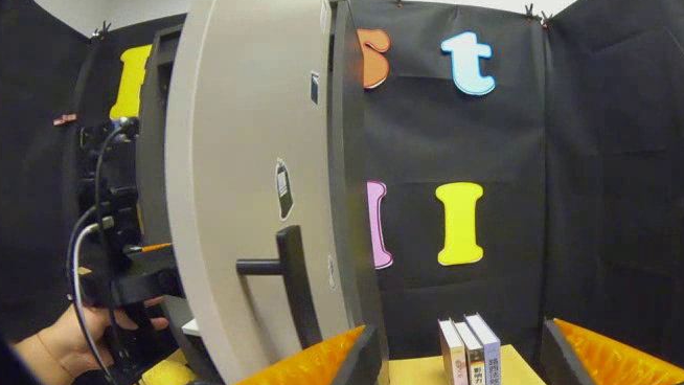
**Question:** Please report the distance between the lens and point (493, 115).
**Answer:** Approx. 97.8 centimetres.

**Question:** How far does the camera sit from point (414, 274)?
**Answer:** Approx. 101.8 centimetres.

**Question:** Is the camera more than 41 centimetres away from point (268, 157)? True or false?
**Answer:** False.

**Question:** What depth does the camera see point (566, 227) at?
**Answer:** Approx. 87.6 centimetres.

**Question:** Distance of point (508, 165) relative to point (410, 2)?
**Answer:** Approx. 73.3 centimetres.

